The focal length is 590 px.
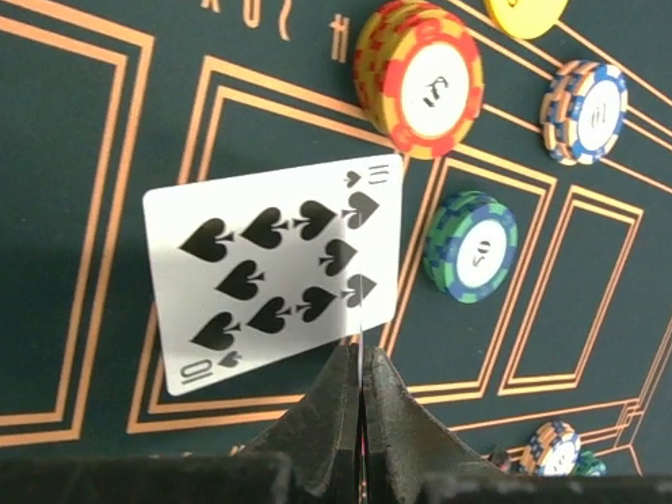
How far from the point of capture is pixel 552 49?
0.754 ft

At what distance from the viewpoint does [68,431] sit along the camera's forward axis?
16.0 cm

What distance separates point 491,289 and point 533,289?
5.4cm

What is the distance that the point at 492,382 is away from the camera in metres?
0.279

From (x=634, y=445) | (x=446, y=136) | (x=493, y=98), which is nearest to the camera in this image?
(x=446, y=136)

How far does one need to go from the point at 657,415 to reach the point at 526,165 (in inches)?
12.03

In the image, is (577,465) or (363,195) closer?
(363,195)

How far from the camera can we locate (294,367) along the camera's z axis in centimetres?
20.1

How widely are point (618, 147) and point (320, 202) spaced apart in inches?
6.84

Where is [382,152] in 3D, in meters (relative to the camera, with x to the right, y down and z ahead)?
(0.016, -0.033, 0.196)

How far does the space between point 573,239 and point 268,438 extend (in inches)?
9.19

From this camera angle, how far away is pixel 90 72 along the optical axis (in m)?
0.138

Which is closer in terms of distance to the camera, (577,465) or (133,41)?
(133,41)

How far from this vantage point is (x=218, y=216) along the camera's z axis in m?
0.167

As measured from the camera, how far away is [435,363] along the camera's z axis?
0.812 ft

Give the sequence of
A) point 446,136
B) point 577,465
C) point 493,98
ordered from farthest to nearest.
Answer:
point 577,465 → point 493,98 → point 446,136

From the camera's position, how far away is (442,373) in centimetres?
25.2

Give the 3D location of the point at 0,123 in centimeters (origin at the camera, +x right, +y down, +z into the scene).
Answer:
(-7.2, -2.7, 13.1)

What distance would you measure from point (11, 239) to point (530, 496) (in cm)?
13.8

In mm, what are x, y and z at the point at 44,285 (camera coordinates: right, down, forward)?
(-71, 8, 146)

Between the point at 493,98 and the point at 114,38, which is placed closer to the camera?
the point at 114,38

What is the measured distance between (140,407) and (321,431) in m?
0.099

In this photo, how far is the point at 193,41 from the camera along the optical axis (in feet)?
0.491
